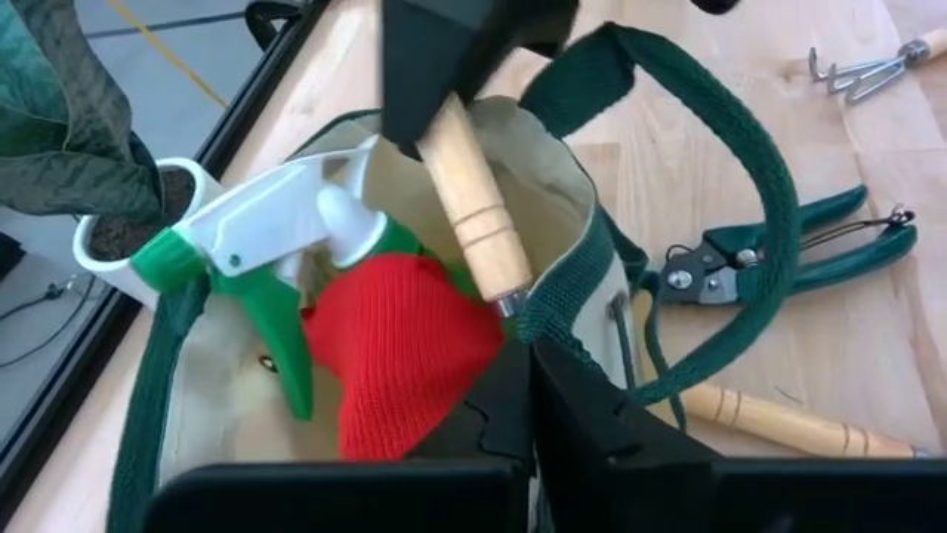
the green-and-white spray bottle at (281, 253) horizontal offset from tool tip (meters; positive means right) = -0.071
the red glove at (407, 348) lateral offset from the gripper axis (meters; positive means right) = -0.028
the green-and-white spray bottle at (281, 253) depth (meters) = 0.149
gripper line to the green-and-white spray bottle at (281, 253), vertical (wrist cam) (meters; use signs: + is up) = 0.010
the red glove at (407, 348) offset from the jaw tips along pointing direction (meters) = 0.014
